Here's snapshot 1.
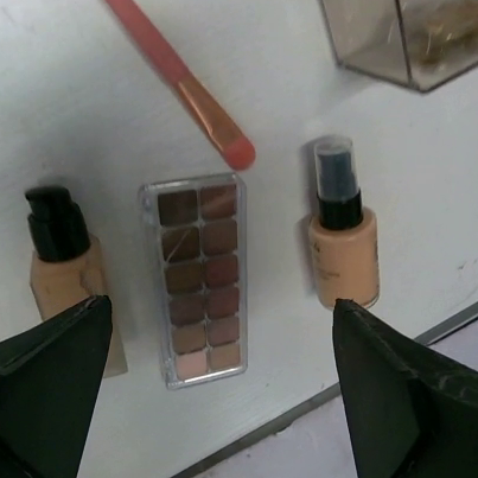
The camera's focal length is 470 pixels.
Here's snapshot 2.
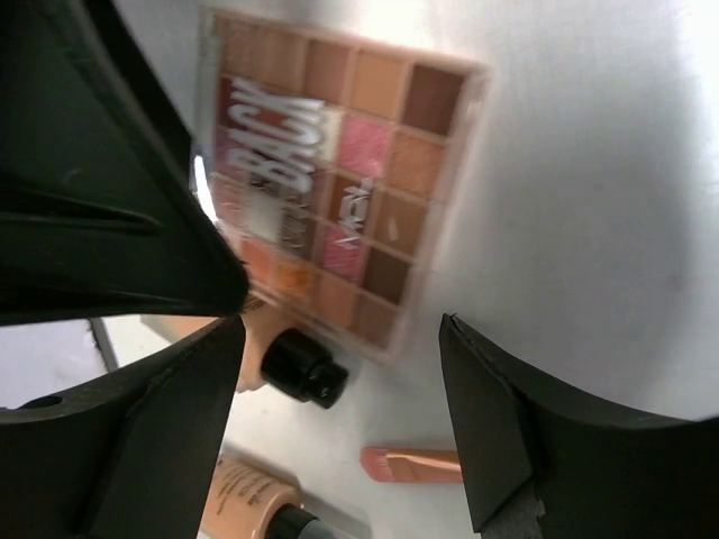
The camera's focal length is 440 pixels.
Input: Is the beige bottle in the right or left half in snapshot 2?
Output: left
